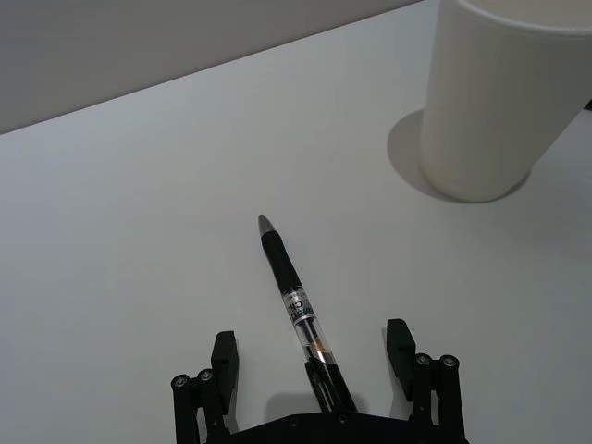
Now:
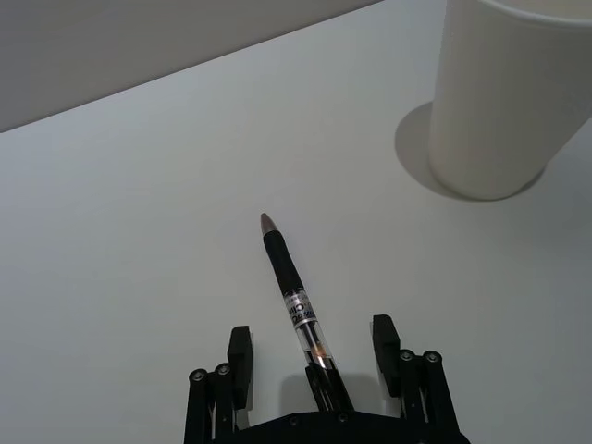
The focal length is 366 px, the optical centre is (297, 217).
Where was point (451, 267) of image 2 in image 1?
[444, 267]
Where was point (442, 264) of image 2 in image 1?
[435, 263]
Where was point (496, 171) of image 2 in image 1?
[486, 174]
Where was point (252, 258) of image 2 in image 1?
[249, 258]
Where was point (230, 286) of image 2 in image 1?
[227, 285]
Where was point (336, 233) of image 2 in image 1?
[331, 234]
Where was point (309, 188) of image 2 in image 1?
[305, 190]
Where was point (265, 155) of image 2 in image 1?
[262, 159]
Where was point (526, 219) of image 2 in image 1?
[515, 221]
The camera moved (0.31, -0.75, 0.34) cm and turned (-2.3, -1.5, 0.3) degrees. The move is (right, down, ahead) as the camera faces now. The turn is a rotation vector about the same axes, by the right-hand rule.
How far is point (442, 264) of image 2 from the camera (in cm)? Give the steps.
In image 1: (435, 263)
Lens distortion: small
Without the rotation = (435, 263) rotated by (2.3, 1.5, -0.3) degrees = (446, 248)
Shift in y = 248 - 264 = -16 px
Pixels from centre = 248 - 217 = 31 px
Depth = (focal length * move down - pixels from centre * move ahead) / shift = (366 * (-0.75) - 31 * 0.34) / (-16) = (-274.5 - 10.54) / (-16) = -285.04 / (-16) = 17.8 cm
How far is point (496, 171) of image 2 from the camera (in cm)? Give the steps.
In image 1: (486, 174)
Lens distortion: small
Without the rotation = (486, 174) rotated by (2.3, 1.5, -0.3) degrees = (499, 157)
Shift in y = 157 - 171 = -14 px
Pixels from centre = 157 - 217 = -60 px
Depth = (focal length * move down - pixels from centre * move ahead) / shift = (366 * (-0.75) - (-60) * 0.34) / (-14) = (-274.5 - (-20.4)) / (-14) = -254.1 / (-14) = 18.1 cm
